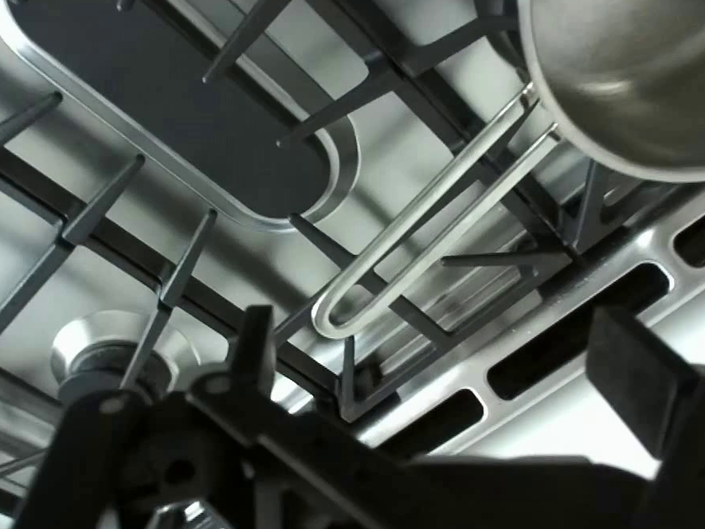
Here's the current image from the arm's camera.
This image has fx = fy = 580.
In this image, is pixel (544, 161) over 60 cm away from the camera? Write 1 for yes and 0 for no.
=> 0
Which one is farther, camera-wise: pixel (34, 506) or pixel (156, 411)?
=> pixel (156, 411)
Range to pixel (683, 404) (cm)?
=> ~12.3 cm
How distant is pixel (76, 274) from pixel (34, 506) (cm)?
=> ~38.9 cm
